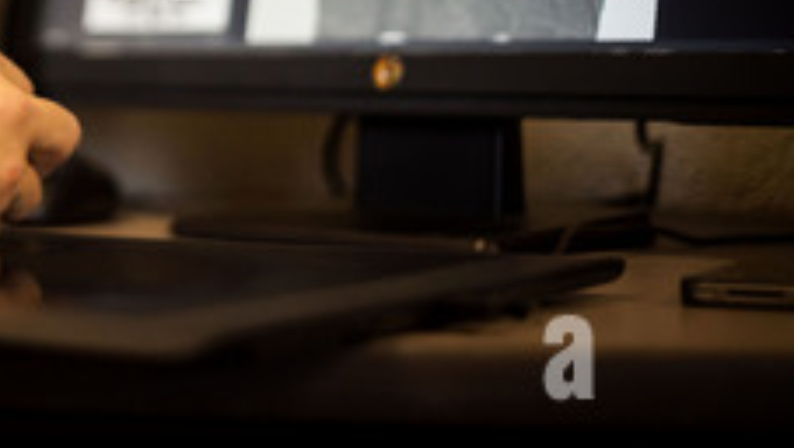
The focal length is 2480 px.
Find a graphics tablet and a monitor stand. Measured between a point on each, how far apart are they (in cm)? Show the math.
Graphics tablet: at (145, 292), depth ≈ 84.3 cm
Monitor stand: at (438, 197), depth ≈ 118.2 cm
Offset across the image ≈ 15.3 cm
Depth offset = 118.2 - 84.3 = 33.9 cm
Total distance = √(offset across the image² + depth offset²) = √(15.3² + 33.9²) = 37.2 cm
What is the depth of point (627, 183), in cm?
128.8
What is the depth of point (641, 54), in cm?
108.4
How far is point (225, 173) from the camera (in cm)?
145.1
